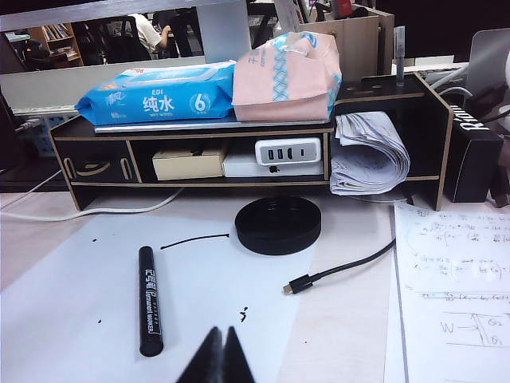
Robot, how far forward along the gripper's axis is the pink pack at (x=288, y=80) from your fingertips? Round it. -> 34 centimetres.
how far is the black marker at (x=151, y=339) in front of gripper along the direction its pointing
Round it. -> 12 centimetres.
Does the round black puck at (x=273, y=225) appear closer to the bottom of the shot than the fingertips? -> No.
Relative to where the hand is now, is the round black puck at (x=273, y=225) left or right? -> Right.
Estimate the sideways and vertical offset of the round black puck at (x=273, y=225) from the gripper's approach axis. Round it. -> Right: 2 centimetres; down: 17 centimetres.
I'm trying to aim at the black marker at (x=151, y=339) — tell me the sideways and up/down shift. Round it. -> Left: 8 centimetres; down: 17 centimetres.
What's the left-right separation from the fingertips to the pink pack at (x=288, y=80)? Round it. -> Right: 3 centimetres.
